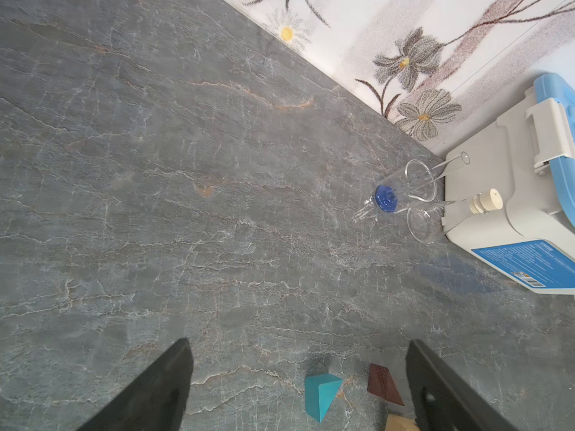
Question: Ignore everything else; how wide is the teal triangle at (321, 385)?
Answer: 2.8 cm.

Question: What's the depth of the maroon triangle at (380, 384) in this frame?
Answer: 27.7 cm.

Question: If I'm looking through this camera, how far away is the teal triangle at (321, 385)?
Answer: 24.2 cm.

